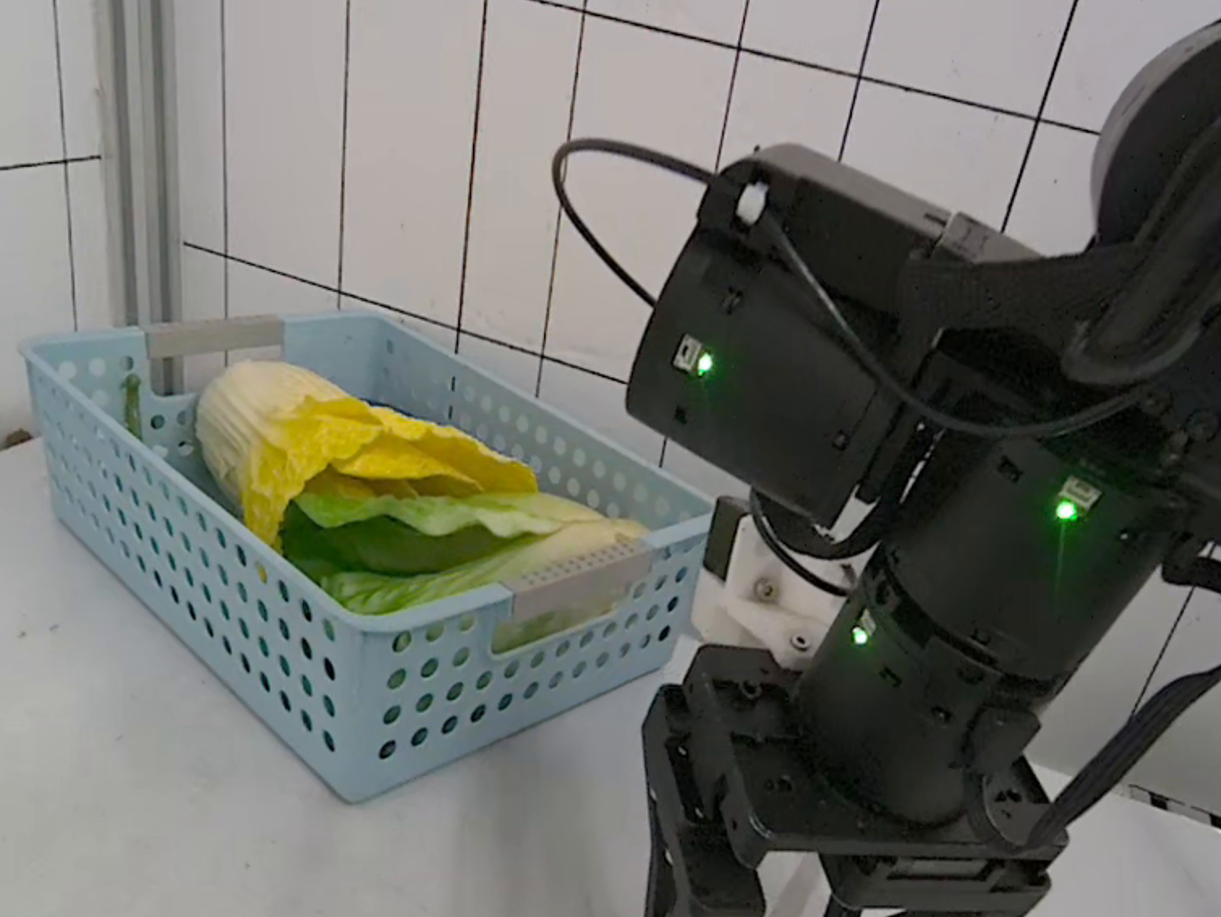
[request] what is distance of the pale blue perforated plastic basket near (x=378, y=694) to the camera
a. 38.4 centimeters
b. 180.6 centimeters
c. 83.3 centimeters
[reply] a
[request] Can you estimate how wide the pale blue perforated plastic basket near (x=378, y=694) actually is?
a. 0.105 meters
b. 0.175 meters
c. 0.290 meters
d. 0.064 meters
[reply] c
